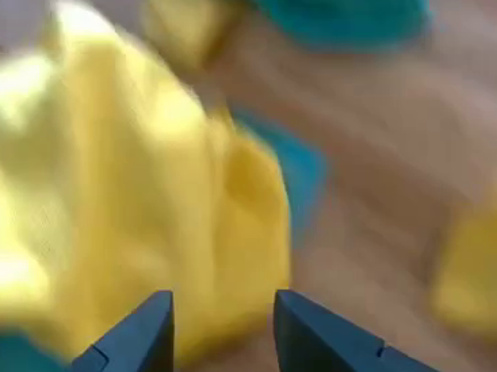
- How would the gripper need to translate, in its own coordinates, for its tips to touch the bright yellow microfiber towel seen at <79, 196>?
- 2.4 in left, then 0.1 in up, then 3.6 in forward
